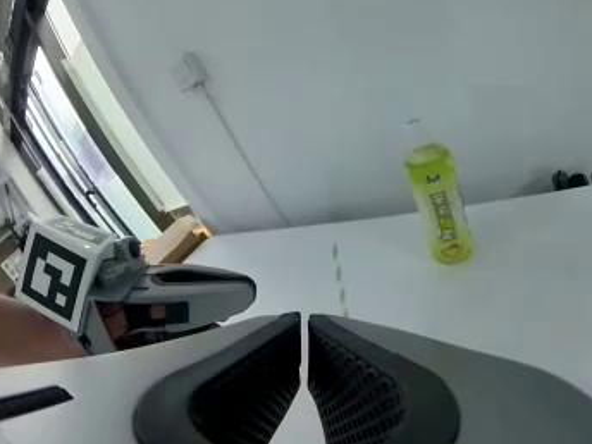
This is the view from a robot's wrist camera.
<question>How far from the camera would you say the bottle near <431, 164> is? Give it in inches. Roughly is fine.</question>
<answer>11 in.</answer>
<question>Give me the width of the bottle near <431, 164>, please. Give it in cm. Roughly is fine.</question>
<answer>5 cm.</answer>
